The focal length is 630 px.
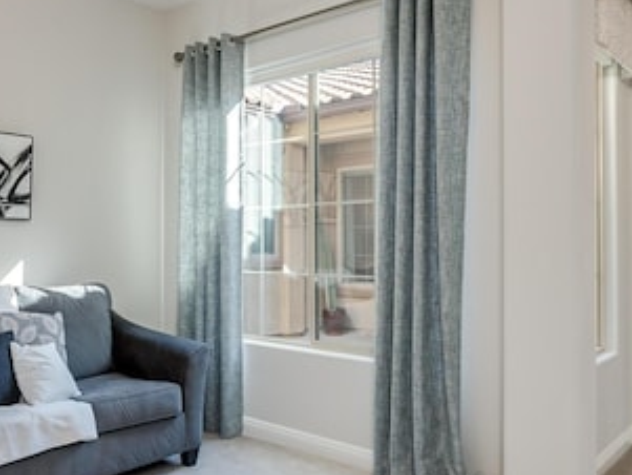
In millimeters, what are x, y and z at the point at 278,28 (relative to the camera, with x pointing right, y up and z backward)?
(-251, 1278, -3832)

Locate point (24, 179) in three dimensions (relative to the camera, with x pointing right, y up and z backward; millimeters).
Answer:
(-1778, 351, -3580)

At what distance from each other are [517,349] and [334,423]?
122cm

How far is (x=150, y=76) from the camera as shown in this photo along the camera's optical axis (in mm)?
4422

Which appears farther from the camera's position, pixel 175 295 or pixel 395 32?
pixel 175 295

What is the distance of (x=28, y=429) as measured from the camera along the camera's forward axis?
257 centimetres

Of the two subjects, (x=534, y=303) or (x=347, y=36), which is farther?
(x=347, y=36)

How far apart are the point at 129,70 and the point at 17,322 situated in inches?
81.6

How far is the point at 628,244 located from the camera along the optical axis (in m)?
4.31

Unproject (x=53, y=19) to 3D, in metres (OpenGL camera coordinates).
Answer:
(-1.68, 1.39, -3.78)

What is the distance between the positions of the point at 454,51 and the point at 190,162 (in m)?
1.87

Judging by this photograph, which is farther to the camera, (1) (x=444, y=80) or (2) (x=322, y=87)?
(2) (x=322, y=87)

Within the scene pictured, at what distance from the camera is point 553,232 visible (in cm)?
277

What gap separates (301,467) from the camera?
3471mm

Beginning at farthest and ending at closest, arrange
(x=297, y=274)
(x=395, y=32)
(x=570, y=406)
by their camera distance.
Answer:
(x=297, y=274) > (x=395, y=32) > (x=570, y=406)

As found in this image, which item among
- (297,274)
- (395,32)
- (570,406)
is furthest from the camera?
(297,274)

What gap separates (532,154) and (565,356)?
841 mm

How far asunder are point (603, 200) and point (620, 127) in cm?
51

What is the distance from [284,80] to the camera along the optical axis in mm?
3965

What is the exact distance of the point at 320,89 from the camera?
3.83 meters

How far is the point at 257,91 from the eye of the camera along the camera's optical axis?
4.08 m

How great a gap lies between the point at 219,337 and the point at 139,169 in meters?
1.35

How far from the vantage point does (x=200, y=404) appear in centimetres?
342
